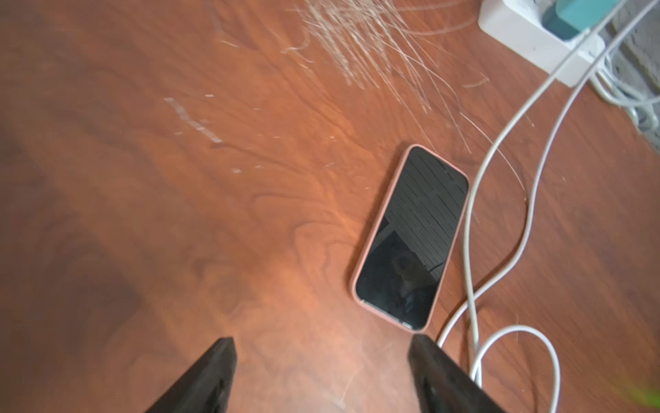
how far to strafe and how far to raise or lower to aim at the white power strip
right by 21.9 cm, up by 15.4 cm

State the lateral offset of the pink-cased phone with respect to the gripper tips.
right by 4.7 cm

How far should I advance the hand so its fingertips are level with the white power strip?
27.7 cm

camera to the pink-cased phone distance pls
19.3 cm

